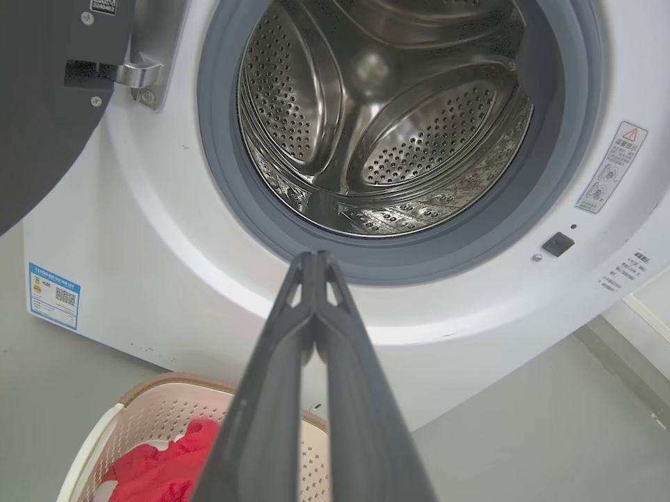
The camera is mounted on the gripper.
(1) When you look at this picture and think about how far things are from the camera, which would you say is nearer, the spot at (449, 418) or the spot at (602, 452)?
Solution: The spot at (449, 418).
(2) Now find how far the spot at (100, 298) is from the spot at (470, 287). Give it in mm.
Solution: About 463 mm.
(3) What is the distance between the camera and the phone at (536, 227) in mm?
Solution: Not in this picture.
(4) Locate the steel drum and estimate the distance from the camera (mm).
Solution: (393, 118), 664 mm
